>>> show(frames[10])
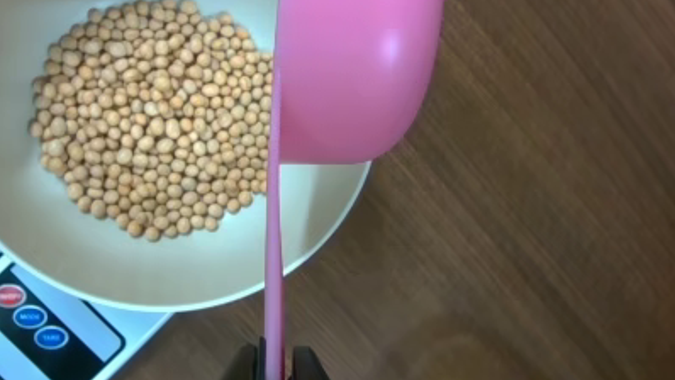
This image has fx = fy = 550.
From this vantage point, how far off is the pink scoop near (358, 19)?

10.3 centimeters

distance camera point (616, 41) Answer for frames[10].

40.4 centimeters

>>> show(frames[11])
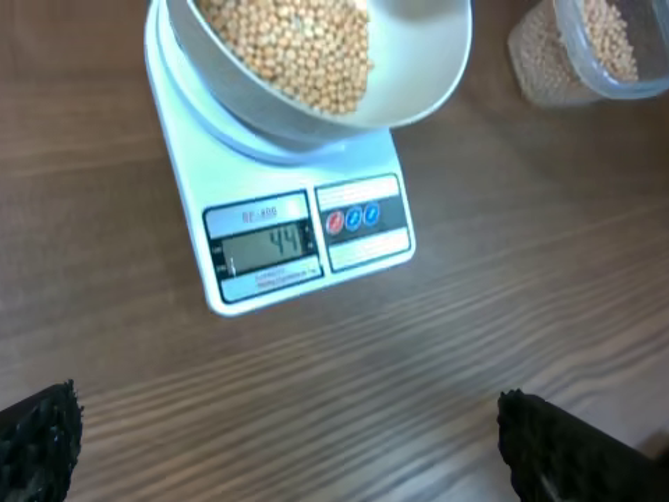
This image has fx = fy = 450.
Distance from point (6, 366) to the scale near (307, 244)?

17.0 centimeters

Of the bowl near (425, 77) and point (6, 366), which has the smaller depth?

Point (6, 366)

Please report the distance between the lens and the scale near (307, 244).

27.8 centimeters

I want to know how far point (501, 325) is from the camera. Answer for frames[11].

37.2 centimeters

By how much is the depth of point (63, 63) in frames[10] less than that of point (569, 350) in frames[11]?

16.6 centimeters

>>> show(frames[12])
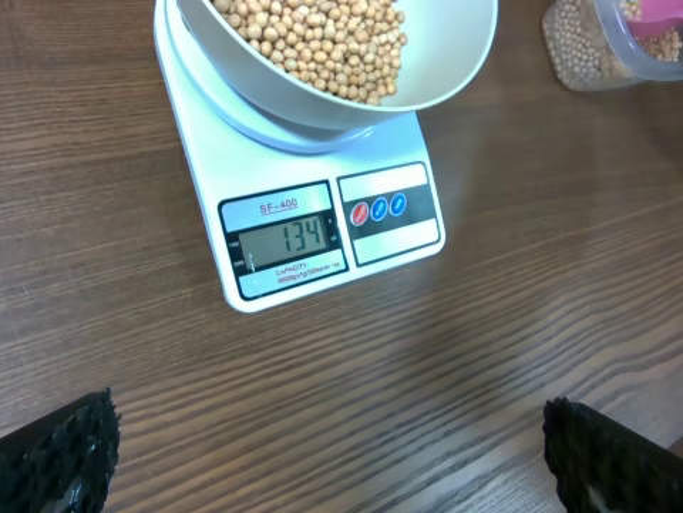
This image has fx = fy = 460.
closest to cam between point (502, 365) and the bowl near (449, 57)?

The bowl near (449, 57)

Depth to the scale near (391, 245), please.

29.2 centimeters

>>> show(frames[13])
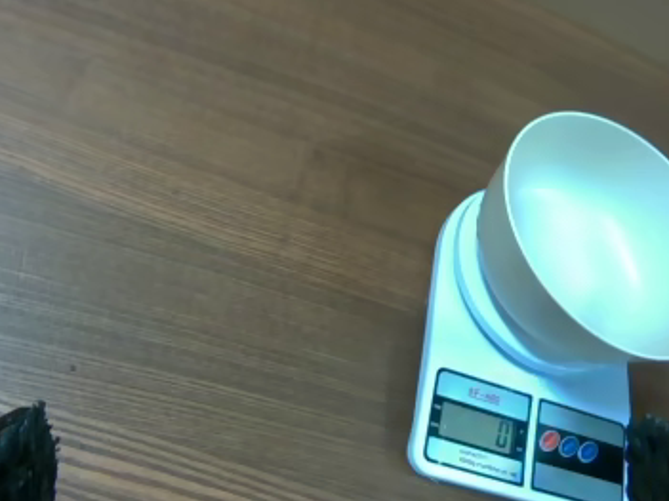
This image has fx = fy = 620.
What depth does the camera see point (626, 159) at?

41.6 centimeters

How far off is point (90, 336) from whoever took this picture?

34.0 centimeters

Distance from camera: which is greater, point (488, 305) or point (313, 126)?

Point (313, 126)

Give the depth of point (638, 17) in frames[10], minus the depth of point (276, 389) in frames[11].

14.0 centimeters

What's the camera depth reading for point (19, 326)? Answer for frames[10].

25.0 centimeters

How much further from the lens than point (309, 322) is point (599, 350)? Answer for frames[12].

10.3 centimeters

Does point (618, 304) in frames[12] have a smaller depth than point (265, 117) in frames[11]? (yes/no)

No

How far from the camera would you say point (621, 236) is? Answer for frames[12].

41.5 centimeters

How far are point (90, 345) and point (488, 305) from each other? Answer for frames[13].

23.5 centimeters

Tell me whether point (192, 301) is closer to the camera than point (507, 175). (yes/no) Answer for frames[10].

Yes

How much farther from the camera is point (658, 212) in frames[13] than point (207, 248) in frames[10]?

17.3 centimeters

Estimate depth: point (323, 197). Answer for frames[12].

27.1 centimeters

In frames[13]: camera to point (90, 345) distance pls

33.8 centimeters

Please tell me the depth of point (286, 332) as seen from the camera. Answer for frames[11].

28.1 centimeters

